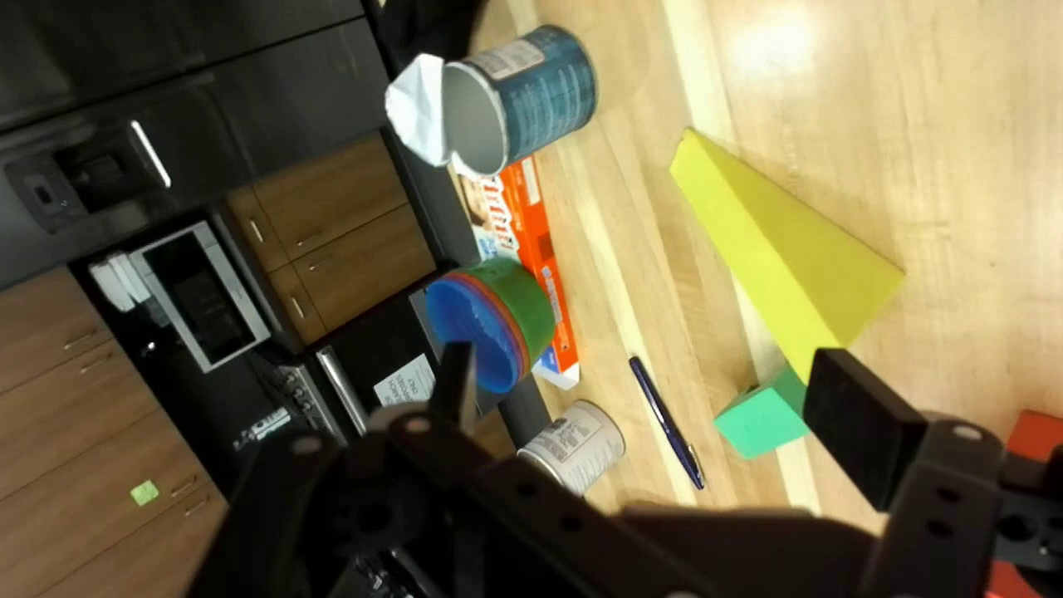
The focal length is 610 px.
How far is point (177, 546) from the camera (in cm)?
263.9
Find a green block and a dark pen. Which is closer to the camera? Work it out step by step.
Green block: at (758, 422), depth: about 41.1 cm
Dark pen: at (681, 447), depth: about 55.6 cm
Compare the depths: 41.1 < 55.6
Answer: green block
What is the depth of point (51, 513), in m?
2.382
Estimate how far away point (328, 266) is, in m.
2.571
